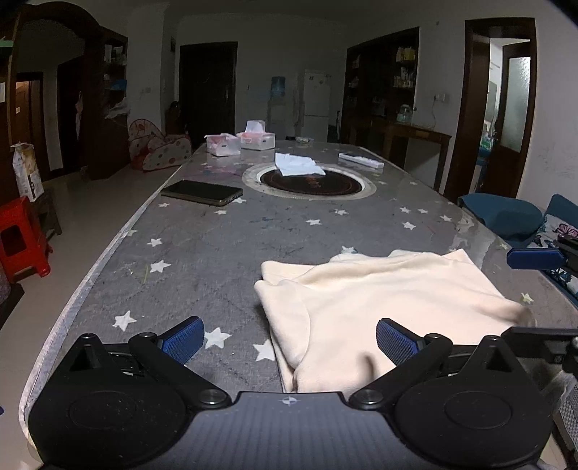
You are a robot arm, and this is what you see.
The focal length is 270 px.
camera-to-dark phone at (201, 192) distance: 48.1 cm
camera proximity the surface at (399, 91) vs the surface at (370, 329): the surface at (370, 329)
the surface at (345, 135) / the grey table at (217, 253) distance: 465.5 cm
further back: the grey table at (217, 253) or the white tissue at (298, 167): the white tissue
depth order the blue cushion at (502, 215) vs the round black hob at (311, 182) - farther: the blue cushion
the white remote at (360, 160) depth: 80.9 cm
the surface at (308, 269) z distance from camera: 28.4 cm
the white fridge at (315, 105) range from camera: 415.1 cm
